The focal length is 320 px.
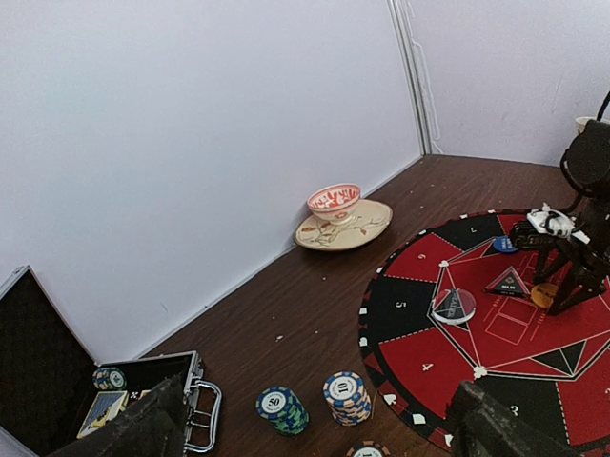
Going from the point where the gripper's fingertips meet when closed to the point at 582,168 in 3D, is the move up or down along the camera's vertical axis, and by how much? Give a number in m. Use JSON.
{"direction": "up", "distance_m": 0.121}

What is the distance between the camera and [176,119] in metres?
0.484

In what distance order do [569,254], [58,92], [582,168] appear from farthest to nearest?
[58,92]
[569,254]
[582,168]

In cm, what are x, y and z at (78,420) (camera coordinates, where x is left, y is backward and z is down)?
(34.5, -33.0, 26.8)

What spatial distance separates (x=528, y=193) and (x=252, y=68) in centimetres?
62.8

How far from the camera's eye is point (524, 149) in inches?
29.25

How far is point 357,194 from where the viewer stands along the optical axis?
0.655 meters

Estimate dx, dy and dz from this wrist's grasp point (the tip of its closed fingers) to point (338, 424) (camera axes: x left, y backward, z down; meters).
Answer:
(-0.026, -0.213, 0.148)

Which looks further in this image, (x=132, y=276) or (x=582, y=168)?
(x=132, y=276)

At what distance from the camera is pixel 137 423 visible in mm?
68

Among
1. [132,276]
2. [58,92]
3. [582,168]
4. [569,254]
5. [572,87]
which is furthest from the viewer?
[572,87]

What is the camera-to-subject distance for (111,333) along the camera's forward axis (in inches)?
18.24

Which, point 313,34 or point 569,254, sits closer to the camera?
point 569,254

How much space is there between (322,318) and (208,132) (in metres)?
0.370

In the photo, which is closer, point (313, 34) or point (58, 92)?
point (58, 92)

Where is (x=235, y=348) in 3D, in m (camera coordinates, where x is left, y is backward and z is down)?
(0.116, -0.450, 0.166)

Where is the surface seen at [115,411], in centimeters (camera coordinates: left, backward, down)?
(27.8, -34.6, 24.4)

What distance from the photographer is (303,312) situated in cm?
48.4

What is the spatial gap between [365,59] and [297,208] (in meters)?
0.443

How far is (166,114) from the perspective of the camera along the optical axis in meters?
0.471

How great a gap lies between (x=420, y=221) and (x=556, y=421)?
1.481 ft

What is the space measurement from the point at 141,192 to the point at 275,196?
0.889ft

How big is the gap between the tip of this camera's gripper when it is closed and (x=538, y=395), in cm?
30.1

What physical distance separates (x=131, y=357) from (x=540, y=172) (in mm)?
978

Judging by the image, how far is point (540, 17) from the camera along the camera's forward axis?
0.514 metres

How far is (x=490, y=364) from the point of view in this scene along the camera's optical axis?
305 mm

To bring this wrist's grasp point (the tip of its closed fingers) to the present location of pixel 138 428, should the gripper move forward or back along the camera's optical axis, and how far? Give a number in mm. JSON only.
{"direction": "back", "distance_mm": 25}
